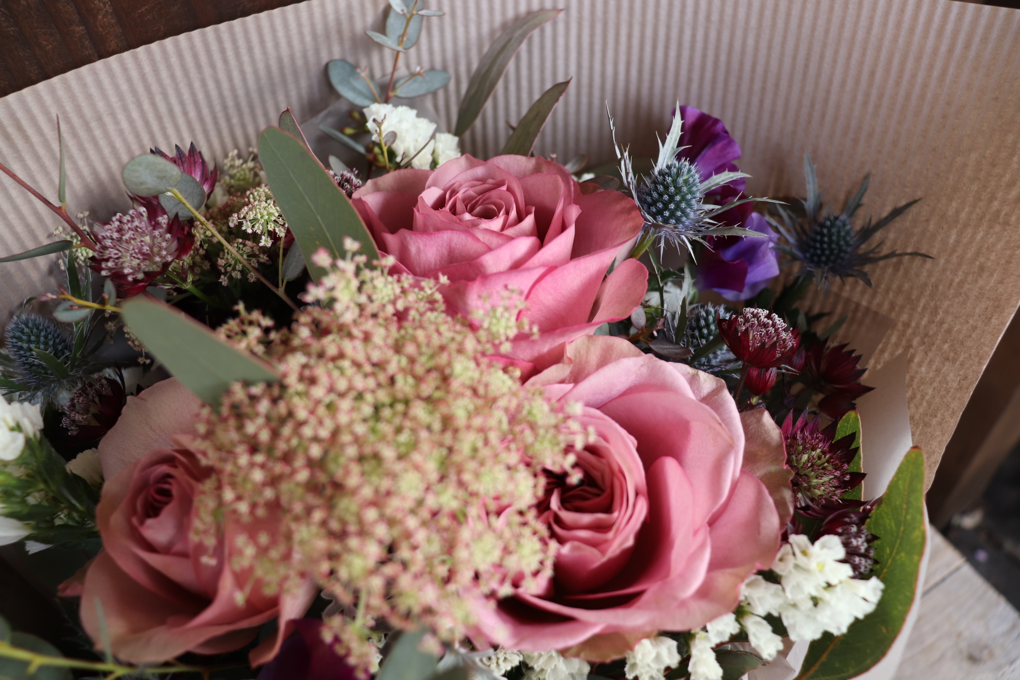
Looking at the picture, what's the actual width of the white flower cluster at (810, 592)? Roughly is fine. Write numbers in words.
four centimetres
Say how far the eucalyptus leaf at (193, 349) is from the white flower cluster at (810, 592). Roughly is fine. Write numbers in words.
seventeen centimetres
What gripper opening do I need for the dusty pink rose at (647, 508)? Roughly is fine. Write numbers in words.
eight centimetres
